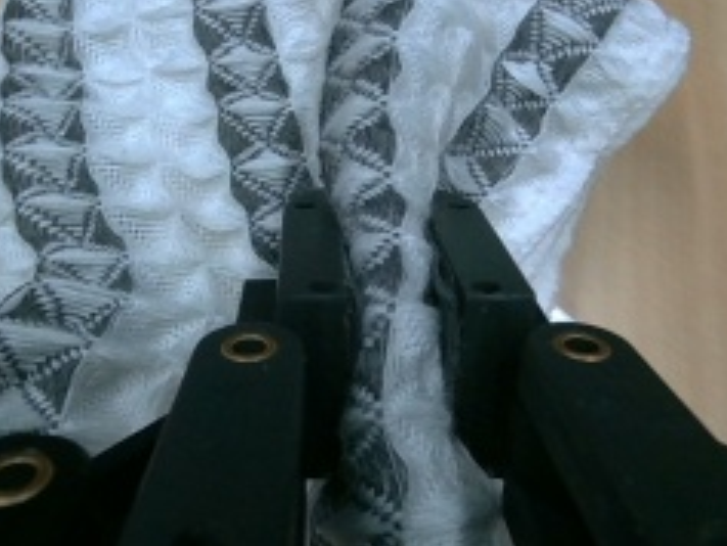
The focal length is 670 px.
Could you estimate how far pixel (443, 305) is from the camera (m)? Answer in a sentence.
The camera sees pixel (443, 305) at a depth of 0.093 m.
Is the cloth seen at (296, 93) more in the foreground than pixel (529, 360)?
No
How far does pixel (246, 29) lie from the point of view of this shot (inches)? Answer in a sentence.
Looking through the camera, pixel (246, 29) is about 4.8 in away.
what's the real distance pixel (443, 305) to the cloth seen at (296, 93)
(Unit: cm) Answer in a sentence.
Pixel (443, 305) and the cloth seen at (296, 93) sit about 5.0 cm from each other.
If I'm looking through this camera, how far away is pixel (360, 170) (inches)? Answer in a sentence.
The distance from the camera to pixel (360, 170) is 3.9 in.
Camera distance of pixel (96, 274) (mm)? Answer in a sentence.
The distance between the lens and pixel (96, 274) is 103 mm.
